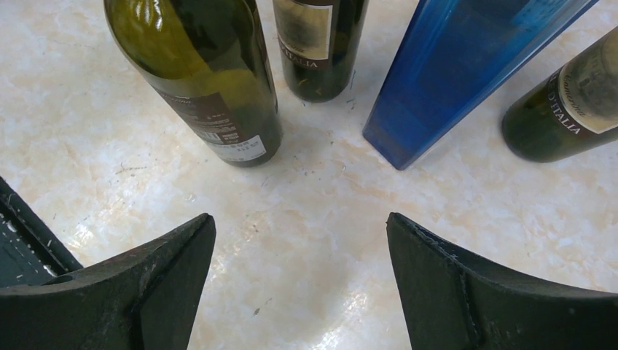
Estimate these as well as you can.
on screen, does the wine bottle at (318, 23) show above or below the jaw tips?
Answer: Above
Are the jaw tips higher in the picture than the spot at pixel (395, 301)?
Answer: Yes
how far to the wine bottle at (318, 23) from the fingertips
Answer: Roughly 5.7 inches
